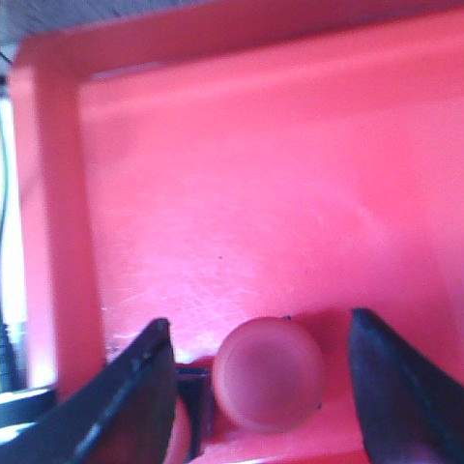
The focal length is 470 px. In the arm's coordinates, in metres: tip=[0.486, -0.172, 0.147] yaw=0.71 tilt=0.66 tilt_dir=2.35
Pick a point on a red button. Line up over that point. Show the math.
Red button: at (270, 372)
Spot straight below the gripper: (276, 356)
Gap right in the image ≈ -0.002 m
Gap up in the image ≈ -0.005 m
Image right, in the arm's axes = (cos(yaw), sin(yaw)) = (cos(0.71), sin(0.71)) = (0.758, 0.652)
Image up, in the arm's axes = (-sin(yaw), cos(yaw)) = (-0.652, 0.758)
Move = gap right × image right + gap up × image up = -0.002 × (0.758, 0.652) + (-0.005) × (-0.652, 0.758) = (0.002, -0.005) m
Goal = tip + move = (0.486, -0.172) + (0.002, -0.005) = (0.488, -0.177) m
Length of the move = √(0.002² + (-0.005)²) = 0.005 m
Lined up to begin with (within 0.02 m)? 0.005 < 0.02, so yes
